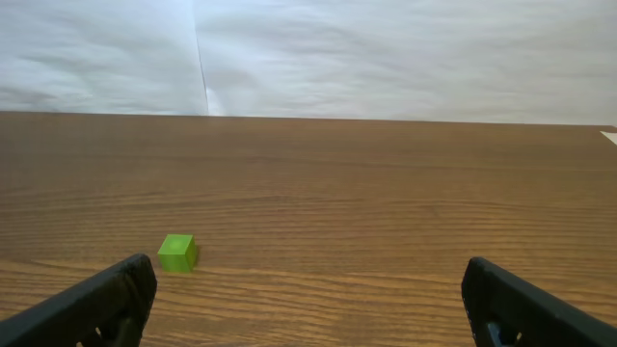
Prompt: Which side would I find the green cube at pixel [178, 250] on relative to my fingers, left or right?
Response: left

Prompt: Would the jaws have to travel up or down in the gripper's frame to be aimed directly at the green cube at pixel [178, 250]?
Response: down

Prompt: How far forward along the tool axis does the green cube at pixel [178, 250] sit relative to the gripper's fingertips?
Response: 6.0 in

